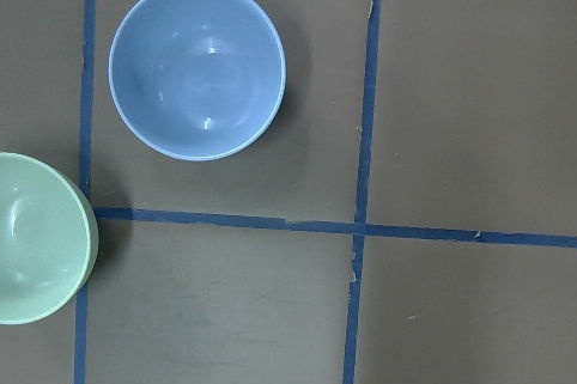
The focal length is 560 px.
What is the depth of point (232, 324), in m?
0.49
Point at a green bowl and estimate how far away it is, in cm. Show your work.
Location: (18, 221)
Endpoints: (20, 154), (20, 323)
Size in pixels = 323 - 154 = 169 px
Actual size ≈ 13.3 cm
Depth = focal length · actual size / size in pixels = 560 · 13.3 / 169 = 44.1 cm
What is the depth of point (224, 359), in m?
0.49
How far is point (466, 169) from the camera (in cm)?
47.2
